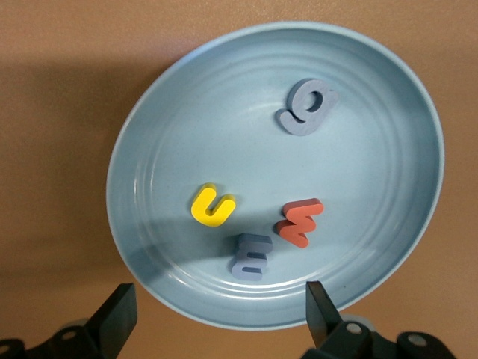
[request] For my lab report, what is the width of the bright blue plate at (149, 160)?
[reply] Around 191 mm across.
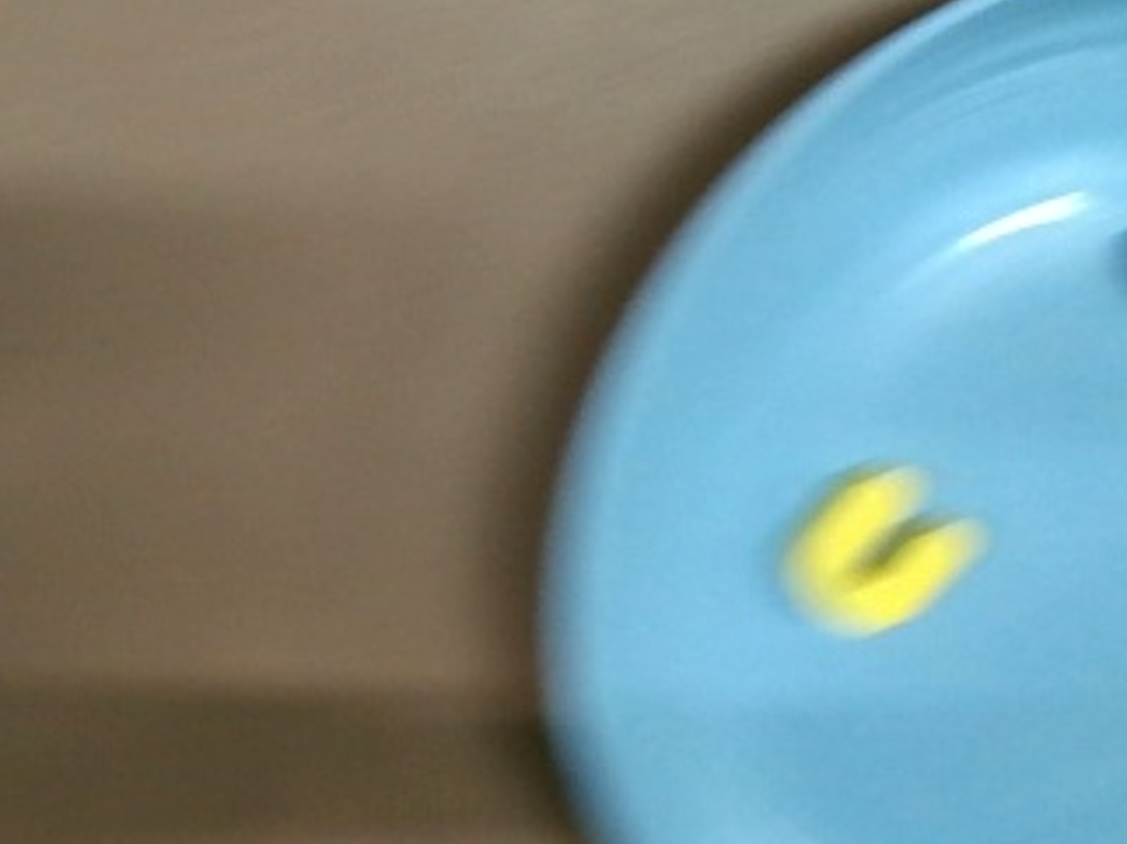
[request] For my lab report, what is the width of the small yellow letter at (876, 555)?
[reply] Around 27 mm across.
